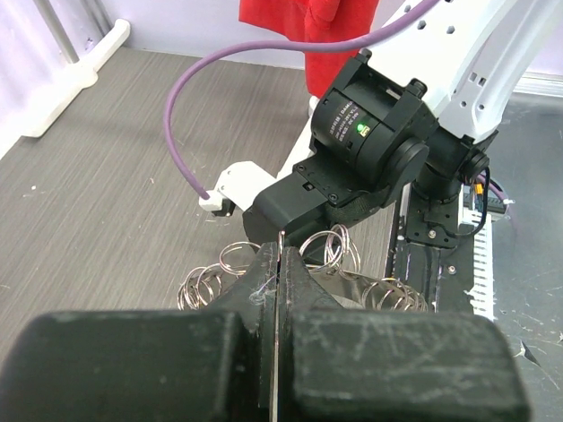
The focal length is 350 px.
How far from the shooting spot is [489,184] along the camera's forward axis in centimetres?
53.0

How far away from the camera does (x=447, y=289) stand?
45.4 centimetres

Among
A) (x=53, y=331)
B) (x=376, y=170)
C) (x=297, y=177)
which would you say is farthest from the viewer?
(x=297, y=177)

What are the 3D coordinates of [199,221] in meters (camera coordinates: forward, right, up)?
(0.540, -0.126, -0.017)

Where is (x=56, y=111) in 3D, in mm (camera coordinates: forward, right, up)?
(676, -439, 194)

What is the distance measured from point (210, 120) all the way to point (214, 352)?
2.160 feet

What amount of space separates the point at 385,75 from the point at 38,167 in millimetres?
634

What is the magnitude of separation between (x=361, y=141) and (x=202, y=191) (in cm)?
18.7

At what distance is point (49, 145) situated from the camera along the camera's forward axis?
2.125 feet

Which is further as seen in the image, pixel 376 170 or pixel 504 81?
pixel 504 81

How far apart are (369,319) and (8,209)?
71.2 cm

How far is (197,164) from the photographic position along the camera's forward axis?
60.0 centimetres

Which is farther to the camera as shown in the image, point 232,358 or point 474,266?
point 474,266

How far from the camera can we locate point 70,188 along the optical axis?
0.591 metres

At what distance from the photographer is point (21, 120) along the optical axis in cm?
67.8

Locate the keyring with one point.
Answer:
[330, 248]

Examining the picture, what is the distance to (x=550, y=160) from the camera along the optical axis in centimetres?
55.3

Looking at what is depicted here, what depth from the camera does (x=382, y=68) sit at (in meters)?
0.241
